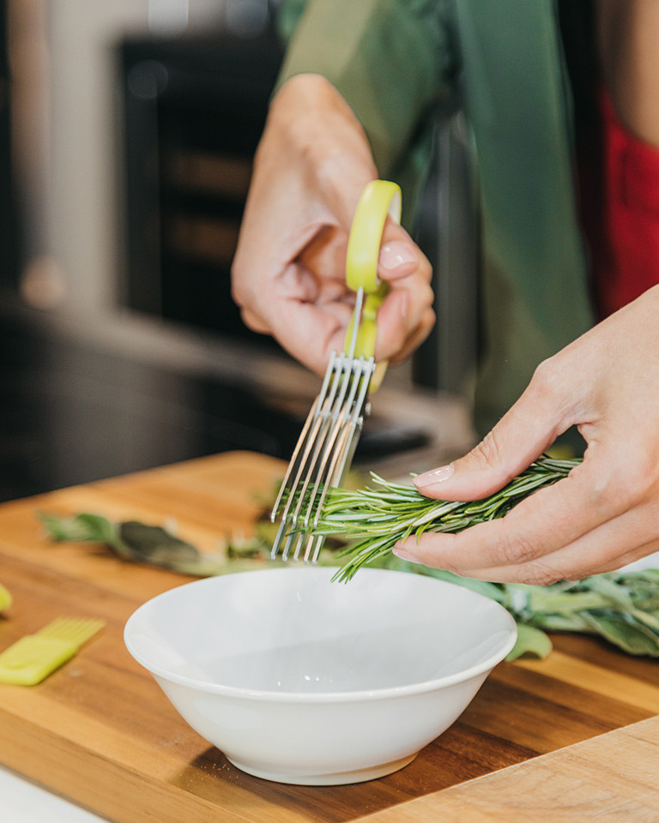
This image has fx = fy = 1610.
**Question:** The white ceramic bowl seen at 320,665: how long?
**Answer:** 14.9 centimetres

